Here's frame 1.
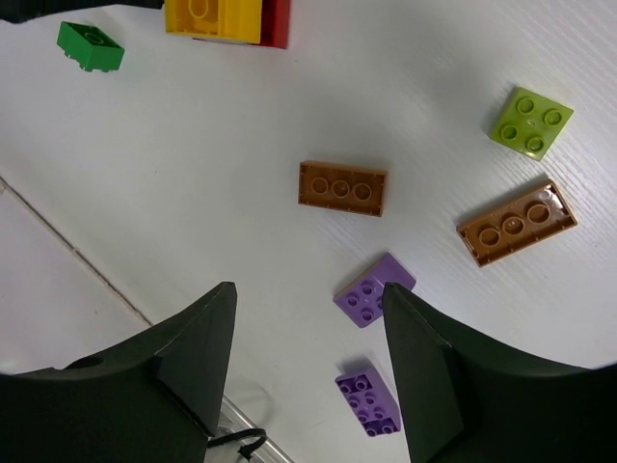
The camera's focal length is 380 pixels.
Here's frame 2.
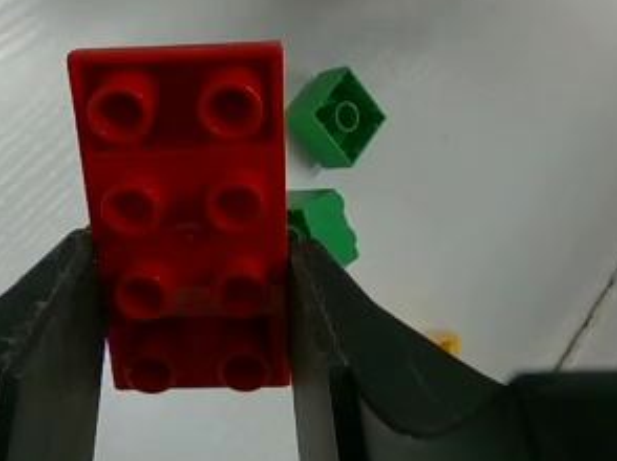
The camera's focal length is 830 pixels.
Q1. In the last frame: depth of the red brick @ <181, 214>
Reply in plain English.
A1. Depth: 0.127 m.

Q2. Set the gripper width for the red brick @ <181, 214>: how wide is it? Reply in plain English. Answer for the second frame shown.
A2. 0.030 m wide.

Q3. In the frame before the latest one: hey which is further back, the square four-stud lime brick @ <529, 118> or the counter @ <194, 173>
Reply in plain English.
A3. That's the counter.

